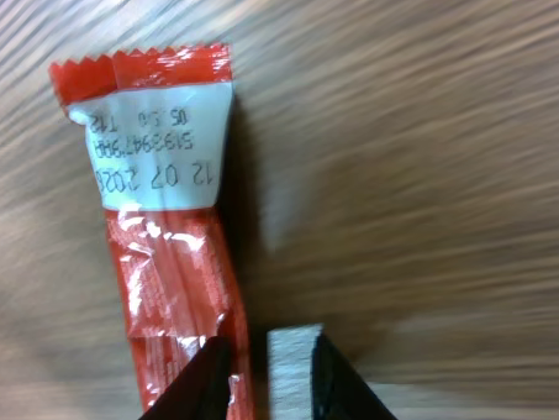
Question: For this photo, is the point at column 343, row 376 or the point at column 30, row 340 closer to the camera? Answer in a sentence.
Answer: Checking the point at column 343, row 376 against the point at column 30, row 340, the one with less depth is the point at column 343, row 376.

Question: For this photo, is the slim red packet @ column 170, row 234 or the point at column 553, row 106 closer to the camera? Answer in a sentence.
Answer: Checking the slim red packet @ column 170, row 234 against the point at column 553, row 106, the one with less depth is the point at column 553, row 106.

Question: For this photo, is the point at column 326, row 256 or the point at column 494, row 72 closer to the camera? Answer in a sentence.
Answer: Checking the point at column 326, row 256 against the point at column 494, row 72, the one with less depth is the point at column 494, row 72.

